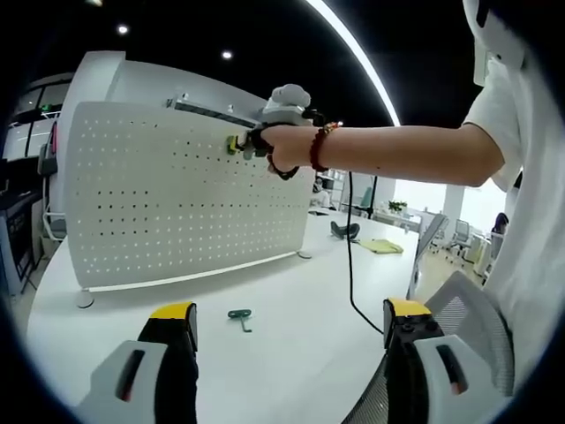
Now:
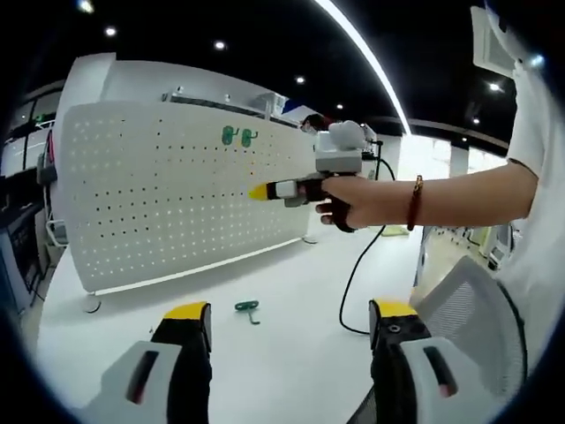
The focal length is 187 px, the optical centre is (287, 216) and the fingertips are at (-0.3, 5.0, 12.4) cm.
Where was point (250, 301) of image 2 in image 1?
[243, 310]
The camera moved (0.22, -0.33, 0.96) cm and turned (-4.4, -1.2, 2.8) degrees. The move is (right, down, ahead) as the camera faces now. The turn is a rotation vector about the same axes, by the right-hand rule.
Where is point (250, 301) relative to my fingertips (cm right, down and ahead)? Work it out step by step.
Same point in image 1: (243, 310)
Lens distortion: too large to triangulate
Estimated depth ≈ 30.5 cm
Right of the camera ≈ -6.5 cm
Down from the camera ≈ 15.2 cm
From the fingertips = (right, down, depth) - fingertips = (-6.5, 15.2, 30.5) - (-0.3, 5.0, 12.4) = (-6.2, 10.2, 18.1) cm
Between the fingers? no
